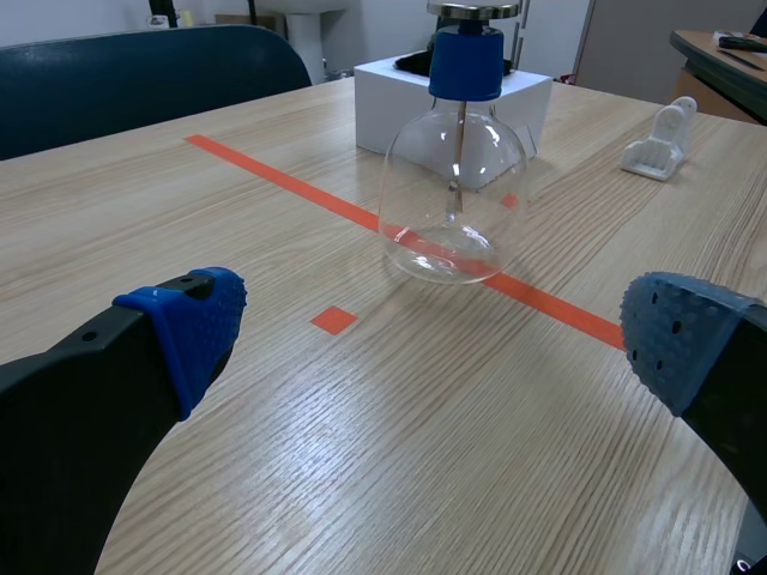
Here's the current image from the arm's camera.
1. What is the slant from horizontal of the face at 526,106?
89°
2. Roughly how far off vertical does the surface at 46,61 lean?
42°
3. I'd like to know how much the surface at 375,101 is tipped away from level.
87°
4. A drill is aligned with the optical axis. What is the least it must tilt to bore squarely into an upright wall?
38°
